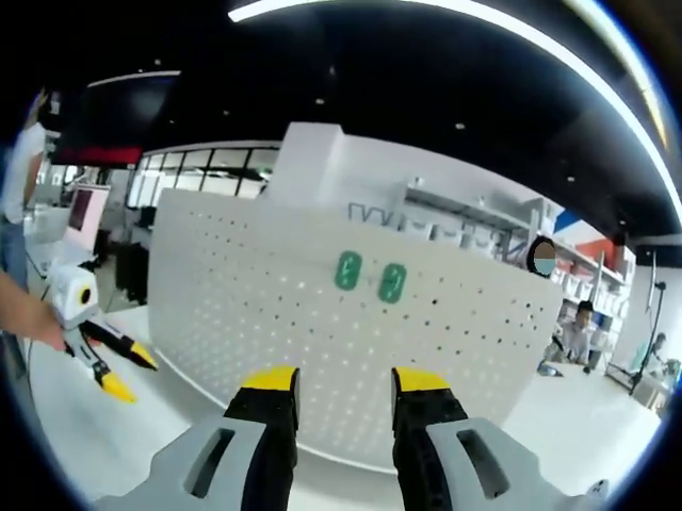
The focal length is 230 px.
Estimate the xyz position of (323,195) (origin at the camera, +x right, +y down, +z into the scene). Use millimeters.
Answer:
(-253, -816, 2646)

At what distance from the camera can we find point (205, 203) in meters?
0.303

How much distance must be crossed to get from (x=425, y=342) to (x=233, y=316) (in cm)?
26.2

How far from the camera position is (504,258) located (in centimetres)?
221.8

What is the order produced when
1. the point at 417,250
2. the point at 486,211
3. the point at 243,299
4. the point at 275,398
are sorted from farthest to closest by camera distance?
the point at 486,211 > the point at 243,299 > the point at 417,250 > the point at 275,398

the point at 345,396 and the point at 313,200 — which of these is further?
the point at 313,200

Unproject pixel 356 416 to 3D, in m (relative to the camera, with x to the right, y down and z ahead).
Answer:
(0.017, 0.214, 0.261)

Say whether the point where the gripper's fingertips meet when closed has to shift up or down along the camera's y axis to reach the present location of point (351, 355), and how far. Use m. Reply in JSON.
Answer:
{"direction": "down", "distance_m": 0.057}

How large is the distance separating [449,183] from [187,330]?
2.854 m

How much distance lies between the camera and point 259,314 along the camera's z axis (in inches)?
11.22

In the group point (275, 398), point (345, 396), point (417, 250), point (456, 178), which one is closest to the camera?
point (275, 398)

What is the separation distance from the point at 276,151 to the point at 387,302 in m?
3.829

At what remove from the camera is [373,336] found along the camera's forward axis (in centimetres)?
25.3

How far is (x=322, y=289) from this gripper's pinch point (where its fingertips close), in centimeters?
14.3

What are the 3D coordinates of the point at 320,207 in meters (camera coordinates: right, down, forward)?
(-0.290, -0.670, 2.654)

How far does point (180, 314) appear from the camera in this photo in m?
0.327

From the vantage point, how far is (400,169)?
2564 millimetres

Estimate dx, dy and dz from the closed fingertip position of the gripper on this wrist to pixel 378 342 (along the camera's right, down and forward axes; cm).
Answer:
(2.9, 3.8, 12.4)

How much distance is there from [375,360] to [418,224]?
6.329 ft

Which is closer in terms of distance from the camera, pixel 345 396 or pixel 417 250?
pixel 417 250

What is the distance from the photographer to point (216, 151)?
3629mm

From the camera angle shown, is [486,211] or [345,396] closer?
[345,396]

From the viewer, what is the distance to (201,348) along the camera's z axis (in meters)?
0.317

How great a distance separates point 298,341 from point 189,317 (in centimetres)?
21.9

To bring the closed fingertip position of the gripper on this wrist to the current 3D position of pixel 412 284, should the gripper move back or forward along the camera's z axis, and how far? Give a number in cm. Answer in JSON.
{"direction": "forward", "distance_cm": 11.4}

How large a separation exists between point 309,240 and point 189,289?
239mm

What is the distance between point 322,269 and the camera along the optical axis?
263 mm
